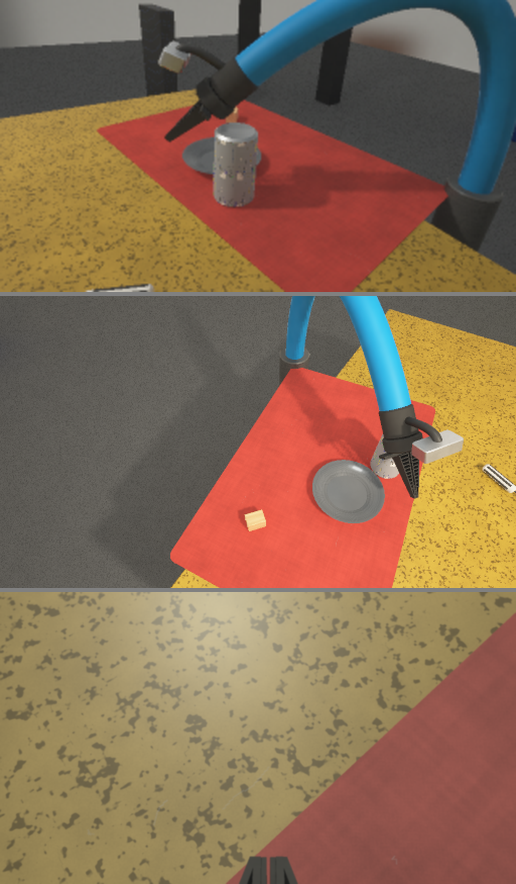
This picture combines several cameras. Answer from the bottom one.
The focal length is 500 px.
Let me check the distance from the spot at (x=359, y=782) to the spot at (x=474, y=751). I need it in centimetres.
5.2 centimetres
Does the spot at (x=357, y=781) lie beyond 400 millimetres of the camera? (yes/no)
No
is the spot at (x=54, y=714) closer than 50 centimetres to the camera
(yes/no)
Yes
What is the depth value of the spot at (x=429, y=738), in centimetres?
22.1 centimetres
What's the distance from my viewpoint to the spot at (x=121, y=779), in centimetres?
21.8 centimetres
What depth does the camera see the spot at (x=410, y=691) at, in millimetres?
232 millimetres
